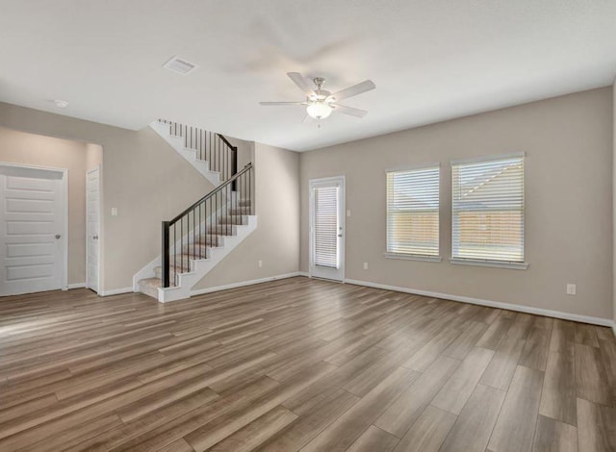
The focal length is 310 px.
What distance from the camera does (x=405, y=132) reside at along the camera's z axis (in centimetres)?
533

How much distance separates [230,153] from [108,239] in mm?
3379

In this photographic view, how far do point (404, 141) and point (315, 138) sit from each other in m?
1.62

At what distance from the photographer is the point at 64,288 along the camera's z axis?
570 centimetres

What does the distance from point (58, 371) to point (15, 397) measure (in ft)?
1.27

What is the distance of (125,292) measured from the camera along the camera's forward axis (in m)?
5.31

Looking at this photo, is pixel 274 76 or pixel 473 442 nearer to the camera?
pixel 473 442

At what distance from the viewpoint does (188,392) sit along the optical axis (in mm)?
2242

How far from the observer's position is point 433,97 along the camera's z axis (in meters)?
3.95

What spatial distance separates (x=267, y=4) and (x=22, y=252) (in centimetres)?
592

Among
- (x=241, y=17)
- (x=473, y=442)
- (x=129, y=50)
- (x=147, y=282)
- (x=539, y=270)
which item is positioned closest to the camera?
(x=473, y=442)

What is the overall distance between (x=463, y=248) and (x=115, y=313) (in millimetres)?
5046

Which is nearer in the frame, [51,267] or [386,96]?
[386,96]

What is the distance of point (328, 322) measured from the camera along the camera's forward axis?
3789 millimetres

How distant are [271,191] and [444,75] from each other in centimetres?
391

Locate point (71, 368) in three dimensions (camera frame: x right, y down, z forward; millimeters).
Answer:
(-2000, 1210, 2629)

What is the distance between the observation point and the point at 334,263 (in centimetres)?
636

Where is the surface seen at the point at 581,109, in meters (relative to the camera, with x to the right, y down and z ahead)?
(3.34, -1.43, 3.79)

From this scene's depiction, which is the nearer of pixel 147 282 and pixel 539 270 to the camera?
pixel 539 270

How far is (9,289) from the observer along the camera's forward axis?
5227 mm

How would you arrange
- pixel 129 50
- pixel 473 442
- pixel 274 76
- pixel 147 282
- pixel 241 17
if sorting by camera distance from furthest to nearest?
1. pixel 147 282
2. pixel 274 76
3. pixel 129 50
4. pixel 241 17
5. pixel 473 442

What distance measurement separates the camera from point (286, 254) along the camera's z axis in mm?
6758

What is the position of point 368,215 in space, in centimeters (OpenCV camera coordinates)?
(113, -19, 584)
